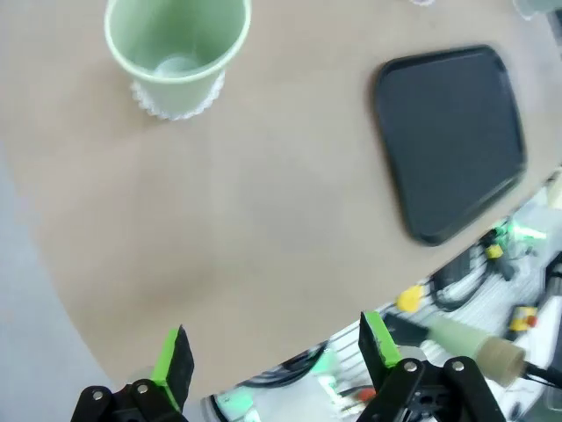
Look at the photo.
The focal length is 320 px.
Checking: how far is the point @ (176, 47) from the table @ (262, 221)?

Roughly 195 mm.

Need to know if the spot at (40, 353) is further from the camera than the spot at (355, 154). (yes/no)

yes

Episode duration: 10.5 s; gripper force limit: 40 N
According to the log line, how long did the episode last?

10.5 s

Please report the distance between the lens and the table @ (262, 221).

Looks like 332 mm.

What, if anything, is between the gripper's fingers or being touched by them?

Nothing; the gripper is empty.

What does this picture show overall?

A robot gripper's view of a tan tabletop with a pale green cup and a black tray, with cables and equipment off to the lower right.

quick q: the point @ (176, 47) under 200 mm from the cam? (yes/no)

no

